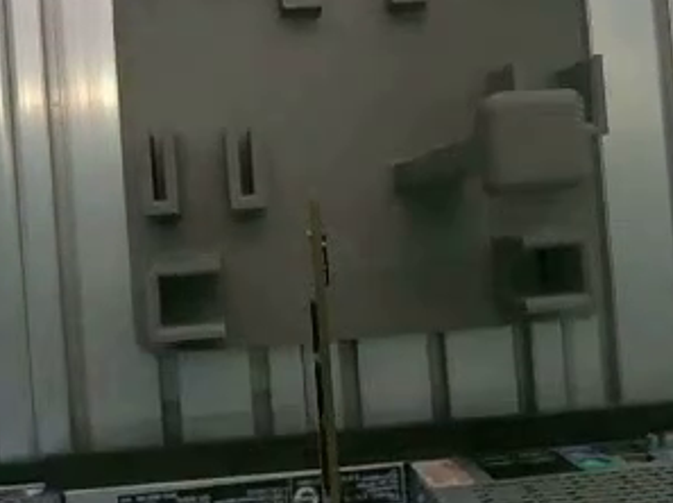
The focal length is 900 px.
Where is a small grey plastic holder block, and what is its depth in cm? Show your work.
Position in the image: (359, 23)
Edges: (121, 107), (598, 76)
Size in the image = √((598 - 121)² + (107 - 76)²) = 478 px
True size ≈ 20.0 cm
Depth = focal length · true size / size in the image = 900 · 20.0 / 478 = 37.7 cm
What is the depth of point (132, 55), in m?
0.389
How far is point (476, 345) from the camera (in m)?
0.402
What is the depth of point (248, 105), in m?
0.391
